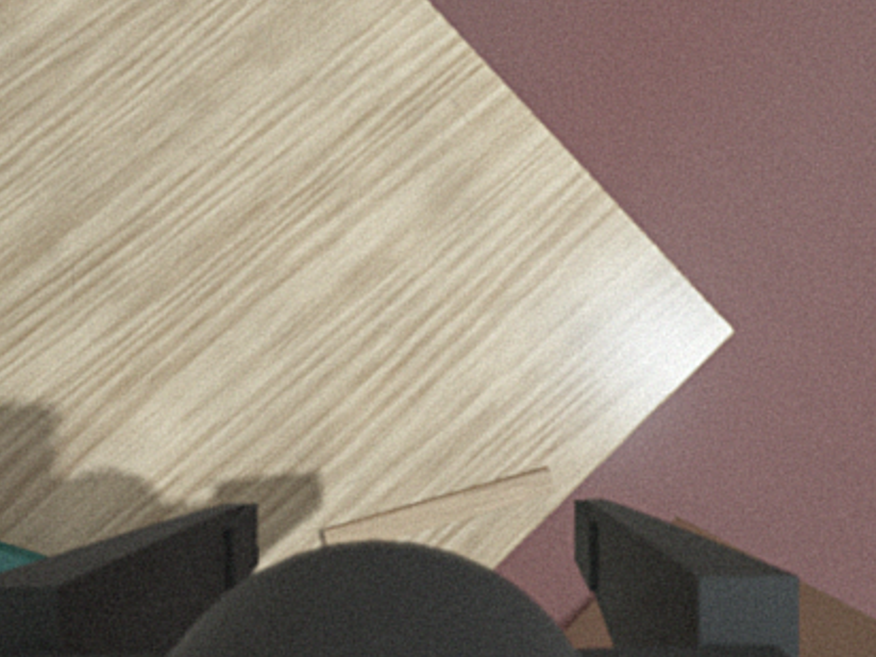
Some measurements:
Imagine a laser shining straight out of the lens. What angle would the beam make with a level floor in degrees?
84 degrees

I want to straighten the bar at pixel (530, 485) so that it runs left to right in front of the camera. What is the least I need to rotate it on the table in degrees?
14 degrees

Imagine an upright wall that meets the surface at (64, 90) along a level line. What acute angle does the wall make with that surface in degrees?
90 degrees

